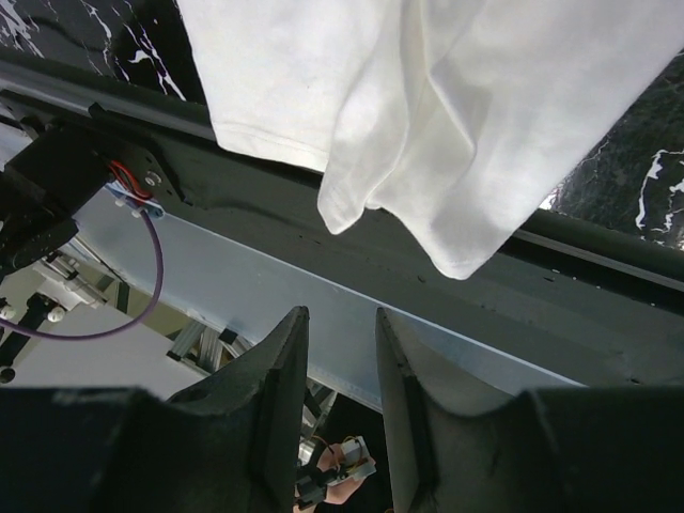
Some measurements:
**What's the distance from my viewpoint to the spot at pixel (x=71, y=276) in millimeters? Number only.**
1207

**Straight-line distance, the spot at pixel (x=615, y=190) to the spot at pixel (x=377, y=160) in millimeters? Number only.**
102

**Tell me the distance from the camera to the spot at pixel (x=154, y=364). In millimeters, please. Number only.**
2434

**Figure out the depth difference between the spot at pixel (x=377, y=160) and the closer spot at pixel (x=476, y=419)
In millimeters, please. Number only.**
148

**quick q: the spot at pixel (x=304, y=139) under 100 mm from the cam?**
No

**please estimate depth for the spot at pixel (x=615, y=190)
In millimeters, please. Number only.**
177

